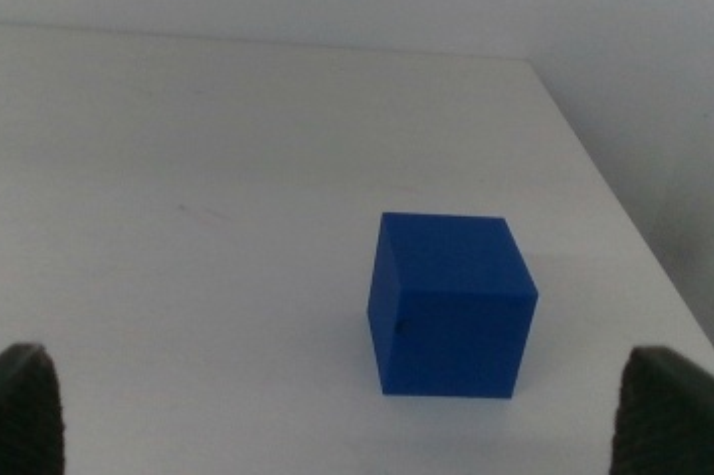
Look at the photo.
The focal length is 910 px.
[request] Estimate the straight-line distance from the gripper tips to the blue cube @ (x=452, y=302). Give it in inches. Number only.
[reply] 8.3
